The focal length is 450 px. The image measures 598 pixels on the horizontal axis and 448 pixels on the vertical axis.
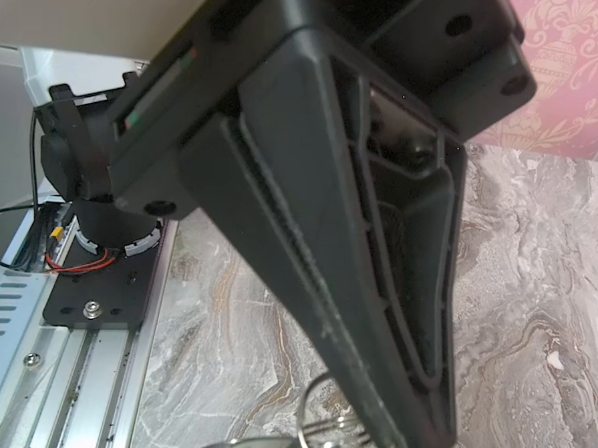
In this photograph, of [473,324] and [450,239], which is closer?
[450,239]

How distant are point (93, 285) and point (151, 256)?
51mm

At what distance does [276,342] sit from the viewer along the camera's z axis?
420mm

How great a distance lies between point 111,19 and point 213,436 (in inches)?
12.67

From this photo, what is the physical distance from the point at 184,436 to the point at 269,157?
319 mm

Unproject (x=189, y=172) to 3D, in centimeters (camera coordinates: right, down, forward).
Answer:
(-2.2, -1.0, 10.9)

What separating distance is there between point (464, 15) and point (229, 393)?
345 millimetres

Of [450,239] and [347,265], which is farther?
[450,239]

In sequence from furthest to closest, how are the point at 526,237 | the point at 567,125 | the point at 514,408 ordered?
1. the point at 567,125
2. the point at 526,237
3. the point at 514,408

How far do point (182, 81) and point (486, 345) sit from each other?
1.365 ft

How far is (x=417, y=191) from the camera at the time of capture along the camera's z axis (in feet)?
0.387

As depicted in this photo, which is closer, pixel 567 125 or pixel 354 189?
pixel 354 189

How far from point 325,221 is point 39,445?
1.147ft

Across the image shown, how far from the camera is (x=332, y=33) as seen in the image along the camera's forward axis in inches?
3.54

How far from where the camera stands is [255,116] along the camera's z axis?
96 millimetres

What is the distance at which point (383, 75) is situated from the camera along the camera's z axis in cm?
10.1

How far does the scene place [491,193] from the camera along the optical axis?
0.613m

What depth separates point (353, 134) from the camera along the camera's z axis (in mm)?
91

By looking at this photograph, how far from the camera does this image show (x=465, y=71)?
114mm

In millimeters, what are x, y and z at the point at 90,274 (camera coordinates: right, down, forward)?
(-171, 43, 444)

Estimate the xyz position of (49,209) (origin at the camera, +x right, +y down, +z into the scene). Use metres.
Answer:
(-0.226, -0.011, 0.502)

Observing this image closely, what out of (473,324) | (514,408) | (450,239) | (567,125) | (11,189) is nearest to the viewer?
(450,239)

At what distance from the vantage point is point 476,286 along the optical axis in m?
0.488
